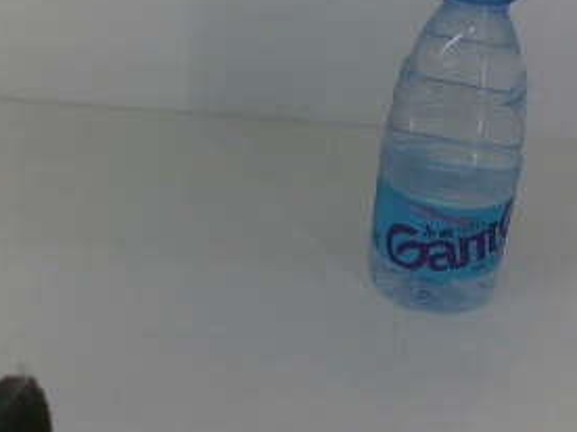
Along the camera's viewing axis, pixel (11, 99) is six hundred twenty-eight millimetres out.
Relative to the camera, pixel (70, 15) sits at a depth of five hundred ninety-eight millimetres.
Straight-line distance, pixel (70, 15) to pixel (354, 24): one hundred eighty-one millimetres.
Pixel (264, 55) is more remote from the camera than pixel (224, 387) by two hundred twenty-three millimetres.
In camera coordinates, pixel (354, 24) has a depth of five hundred ninety-nine millimetres.
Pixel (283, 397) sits three hundred eighty-five millimetres from the camera.
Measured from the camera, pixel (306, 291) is four hundred fifty-five millimetres away.
